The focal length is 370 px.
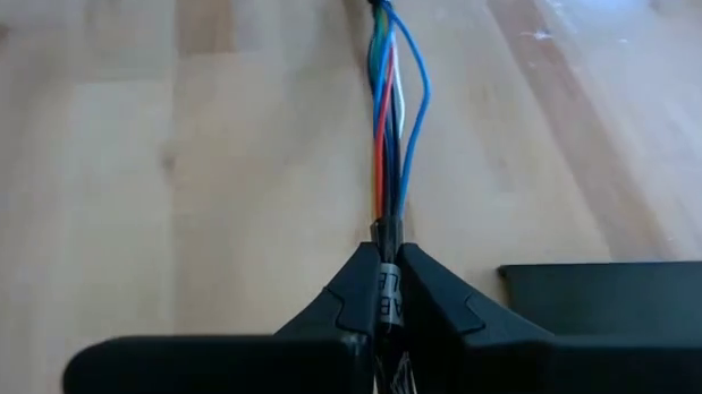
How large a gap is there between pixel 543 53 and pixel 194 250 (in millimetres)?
201

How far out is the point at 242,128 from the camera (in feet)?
0.544

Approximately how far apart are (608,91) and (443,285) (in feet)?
0.589

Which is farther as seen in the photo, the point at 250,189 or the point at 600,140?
the point at 600,140

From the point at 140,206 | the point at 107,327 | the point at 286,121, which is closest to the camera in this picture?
the point at 107,327

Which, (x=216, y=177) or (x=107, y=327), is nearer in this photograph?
(x=107, y=327)

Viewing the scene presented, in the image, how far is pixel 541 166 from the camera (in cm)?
16.6

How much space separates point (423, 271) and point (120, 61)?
0.180 meters

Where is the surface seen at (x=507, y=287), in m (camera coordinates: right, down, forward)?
(0.060, 0.035, 0.140)

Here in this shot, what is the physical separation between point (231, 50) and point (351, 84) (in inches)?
2.49

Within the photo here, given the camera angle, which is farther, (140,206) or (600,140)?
(600,140)

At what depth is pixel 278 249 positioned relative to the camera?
142 millimetres

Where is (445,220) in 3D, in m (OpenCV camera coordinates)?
(0.039, 0.010, 0.152)

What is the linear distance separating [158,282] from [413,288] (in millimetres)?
99

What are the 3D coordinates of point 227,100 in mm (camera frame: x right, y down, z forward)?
(-57, -45, 172)

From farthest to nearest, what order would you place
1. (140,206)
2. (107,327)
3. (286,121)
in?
(286,121) > (140,206) > (107,327)

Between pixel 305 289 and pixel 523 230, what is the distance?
9.2 centimetres

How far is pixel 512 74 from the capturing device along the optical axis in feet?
0.624

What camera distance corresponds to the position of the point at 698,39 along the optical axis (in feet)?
0.703

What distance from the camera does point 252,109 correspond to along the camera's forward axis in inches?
6.72

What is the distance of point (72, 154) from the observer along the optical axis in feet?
0.505

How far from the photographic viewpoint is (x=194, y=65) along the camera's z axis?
18.0 centimetres

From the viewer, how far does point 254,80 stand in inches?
7.02
